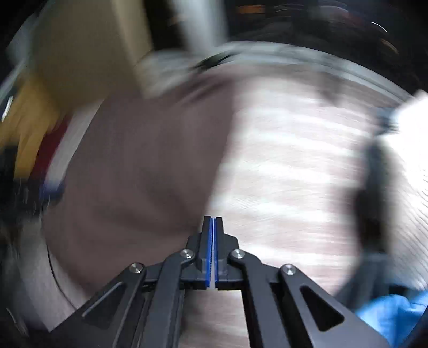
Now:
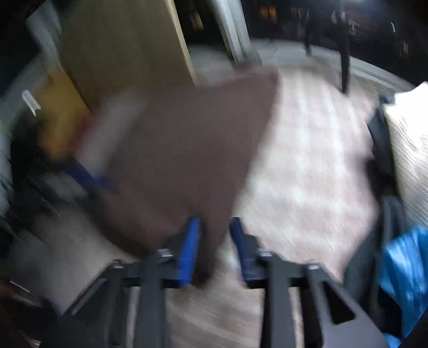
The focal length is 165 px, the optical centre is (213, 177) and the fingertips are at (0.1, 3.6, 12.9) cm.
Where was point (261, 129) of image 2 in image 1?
[221, 147]
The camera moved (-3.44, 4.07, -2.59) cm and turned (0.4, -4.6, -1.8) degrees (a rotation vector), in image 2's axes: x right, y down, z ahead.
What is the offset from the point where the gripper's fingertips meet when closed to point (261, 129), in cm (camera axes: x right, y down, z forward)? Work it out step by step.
Match in image 1: (221, 147)
Lens distortion: too large to triangulate
Estimated depth ≈ 18.9 cm
Right of the camera ≈ 5.8 cm
Down from the camera ≈ -5.9 cm
Offset = (right, down, depth) − fingertips = (5.8, -5.9, 18.9) − (0.1, 3.6, 12.9) = (5.7, -9.5, 6.0) cm
Between the fingers? no
